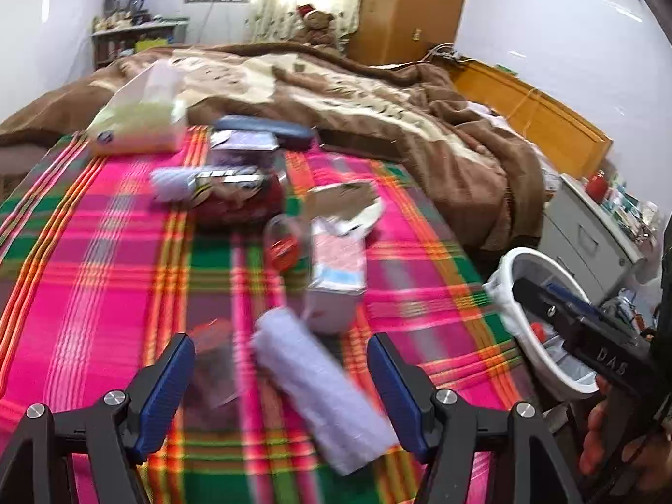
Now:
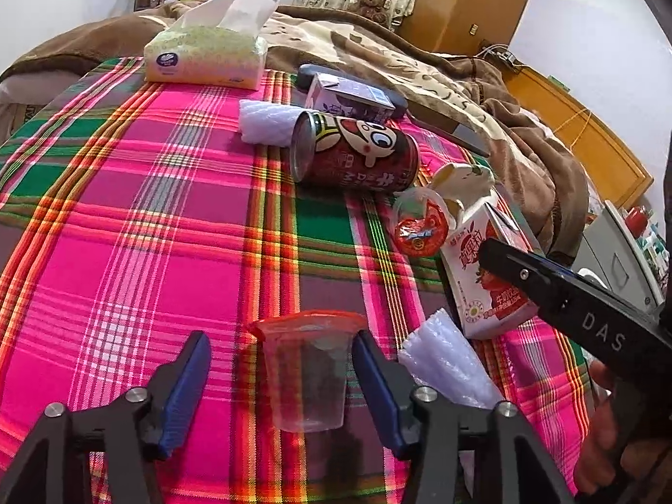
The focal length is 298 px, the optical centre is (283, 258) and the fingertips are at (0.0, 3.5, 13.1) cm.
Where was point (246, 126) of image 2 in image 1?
[159, 190]
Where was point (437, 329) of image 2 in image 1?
[271, 322]
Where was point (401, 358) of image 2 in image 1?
[252, 348]
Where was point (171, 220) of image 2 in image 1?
[106, 268]
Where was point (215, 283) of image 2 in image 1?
[132, 306]
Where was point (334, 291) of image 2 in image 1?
[210, 303]
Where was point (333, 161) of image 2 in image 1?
[210, 210]
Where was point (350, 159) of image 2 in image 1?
[223, 205]
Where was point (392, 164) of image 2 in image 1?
[258, 202]
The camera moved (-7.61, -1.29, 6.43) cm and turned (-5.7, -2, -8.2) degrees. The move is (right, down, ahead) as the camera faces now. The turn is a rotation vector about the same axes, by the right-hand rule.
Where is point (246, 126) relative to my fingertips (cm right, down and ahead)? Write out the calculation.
Same point in image 1: (159, 190)
Lens distortion: too large to triangulate
Depth ≈ 20.5 cm
Right of the camera ≈ -2.8 cm
Down from the camera ≈ -9.8 cm
From the fingertips = (right, down, depth) − fingertips = (-2.8, -9.8, 20.5) − (0.0, 3.5, 13.1) = (-2.8, -13.3, 7.4) cm
Is that point where the fingertips would close? no
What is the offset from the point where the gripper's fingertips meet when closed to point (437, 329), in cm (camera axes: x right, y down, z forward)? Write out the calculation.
Same point in image 1: (271, 322)
Lens distortion: too large to triangulate
Depth ≈ 12.0 cm
Right of the camera ≈ 7.0 cm
Down from the camera ≈ 3.2 cm
From the fingertips = (right, down, depth) − fingertips = (7.0, 3.2, 12.0) − (0.0, 3.5, 13.1) = (7.0, -0.3, -1.1) cm
Is that point where the fingertips would close? no
